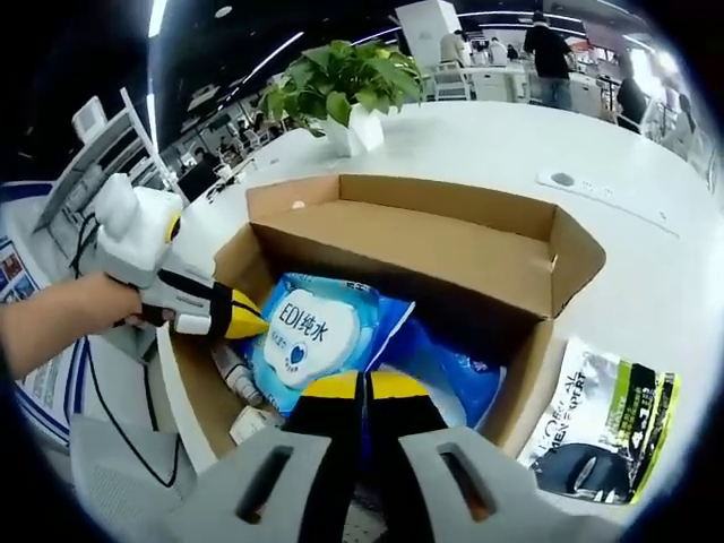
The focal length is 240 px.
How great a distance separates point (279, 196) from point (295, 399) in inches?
9.37

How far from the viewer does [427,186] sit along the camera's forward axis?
25.6cm

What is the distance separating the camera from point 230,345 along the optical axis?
0.717ft

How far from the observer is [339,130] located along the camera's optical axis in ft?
1.604

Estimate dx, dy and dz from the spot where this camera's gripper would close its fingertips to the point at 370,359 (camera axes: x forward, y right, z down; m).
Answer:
(0.001, -0.007, -0.003)

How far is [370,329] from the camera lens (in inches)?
5.59

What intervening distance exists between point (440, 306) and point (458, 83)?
3.167 metres

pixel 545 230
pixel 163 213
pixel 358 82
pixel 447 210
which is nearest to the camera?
pixel 163 213

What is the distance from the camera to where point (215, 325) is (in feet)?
0.570

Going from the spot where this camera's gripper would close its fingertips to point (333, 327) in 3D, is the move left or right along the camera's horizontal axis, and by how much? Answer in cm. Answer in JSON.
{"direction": "left", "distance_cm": 3.1}

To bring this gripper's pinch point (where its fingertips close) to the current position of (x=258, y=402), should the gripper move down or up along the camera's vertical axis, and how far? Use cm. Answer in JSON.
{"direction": "down", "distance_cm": 6.5}

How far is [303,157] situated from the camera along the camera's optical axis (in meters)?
0.717

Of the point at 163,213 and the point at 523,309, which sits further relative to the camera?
the point at 163,213

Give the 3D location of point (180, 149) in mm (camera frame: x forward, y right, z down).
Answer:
(4210, -4666, -3005)

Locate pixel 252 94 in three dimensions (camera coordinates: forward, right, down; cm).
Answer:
(454.5, -288.4, -453.8)

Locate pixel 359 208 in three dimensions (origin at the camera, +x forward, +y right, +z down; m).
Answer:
(0.290, -0.004, -0.073)

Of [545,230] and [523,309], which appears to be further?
[545,230]

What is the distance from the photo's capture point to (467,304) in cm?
11.3

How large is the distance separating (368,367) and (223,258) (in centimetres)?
20.6

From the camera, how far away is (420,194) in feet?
0.869

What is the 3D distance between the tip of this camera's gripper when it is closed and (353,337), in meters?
0.025

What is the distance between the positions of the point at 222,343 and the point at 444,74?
10.867 feet

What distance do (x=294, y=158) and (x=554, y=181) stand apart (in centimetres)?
76.4

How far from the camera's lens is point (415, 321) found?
5.47 inches

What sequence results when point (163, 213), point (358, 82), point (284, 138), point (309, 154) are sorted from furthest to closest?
point (284, 138)
point (309, 154)
point (358, 82)
point (163, 213)

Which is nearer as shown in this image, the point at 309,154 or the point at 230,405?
the point at 230,405

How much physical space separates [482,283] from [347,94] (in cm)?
46.7
